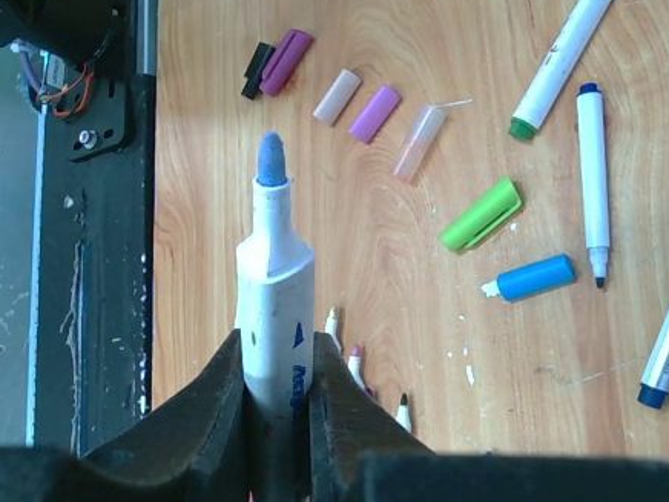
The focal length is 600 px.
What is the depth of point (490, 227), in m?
0.273
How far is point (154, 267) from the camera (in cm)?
40.0
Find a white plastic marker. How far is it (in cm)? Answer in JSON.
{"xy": [273, 289], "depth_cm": 9.3}
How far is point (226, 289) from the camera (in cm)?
36.2
